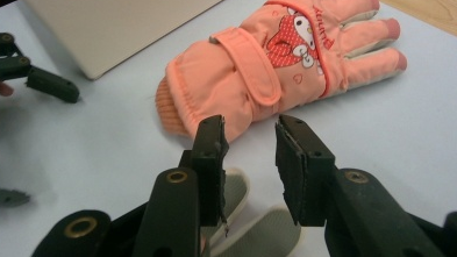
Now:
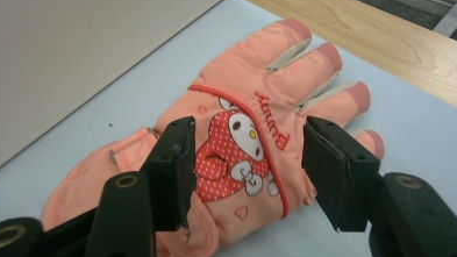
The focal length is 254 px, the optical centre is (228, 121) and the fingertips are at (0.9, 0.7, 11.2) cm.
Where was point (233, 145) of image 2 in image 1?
[296, 35]
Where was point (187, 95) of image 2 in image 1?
[264, 7]
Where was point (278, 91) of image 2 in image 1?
[328, 10]
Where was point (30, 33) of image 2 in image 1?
out of view
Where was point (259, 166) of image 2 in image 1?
[312, 52]
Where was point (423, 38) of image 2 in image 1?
out of view
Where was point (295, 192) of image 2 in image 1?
[335, 75]
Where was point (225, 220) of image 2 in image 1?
[285, 82]
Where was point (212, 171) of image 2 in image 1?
[279, 51]
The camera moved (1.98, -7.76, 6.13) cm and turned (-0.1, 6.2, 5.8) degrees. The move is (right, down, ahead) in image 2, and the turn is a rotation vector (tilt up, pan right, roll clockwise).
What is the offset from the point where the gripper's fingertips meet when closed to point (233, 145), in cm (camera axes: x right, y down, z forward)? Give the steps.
Match in image 1: (296, 35)
Lens distortion: small
Without the rotation = (296, 35) rotated by (0.1, -6.2, -5.8) degrees = (259, 31)
Disparity in y = 31 - 145 = -114 px
Pixels from centre = 31 - 121 = -90 px
Depth = (focal length × move down - pixels from centre × move ahead) / disparity = (254 × (-7.76) - (-90) × 6.13) / (-114) = (-1971.04 - (-551.7)) / (-114) = -1419.34 / (-114) = 12.5 cm
Right of the camera = (x - centre x) × depth / focal length = (233 - 228) × 12.5 / 254 = 0.2 cm
Down from the camera = (y - centre y) × depth / focal length = (145 - 121) × 12.5 / 254 = 1.2 cm
From the fingertips = (right, down, depth) - fingertips = (0.2, 1.2, 12.5) - (0.9, 0.7, 11.2) = (-0.7, 0.5, 1.3) cm
Is that point where the fingertips would close? maybe
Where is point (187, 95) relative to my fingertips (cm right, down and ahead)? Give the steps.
Match in image 1: (264, 7)
Lens distortion: small
Without the rotation = (264, 7) rotated by (0.1, -6.2, -5.8) degrees = (225, 6)
Disparity in y = 6 - 95 = -89 px
Pixels from centre = 6 - 121 = -115 px
Depth = (focal length × move down - pixels from centre × move ahead) / disparity = (254 × (-7.76) - (-115) × 6.13) / (-89) = (-1971.04 - (-704.95)) / (-89) = -1266.09 / (-89) = 14.2 cm
Right of the camera = (x - centre x) × depth / focal length = (187 - 228) × 14.2 / 254 = -2.3 cm
Down from the camera = (y - centre y) × depth / focal length = (95 - 121) × 14.2 / 254 = -1.5 cm
From the fingertips = (right, down, depth) - fingertips = (-2.3, -1.5, 14.2) - (0.9, 0.7, 11.2) = (-3.2, -2.2, 3.0) cm
Is that point where the fingertips would close? no
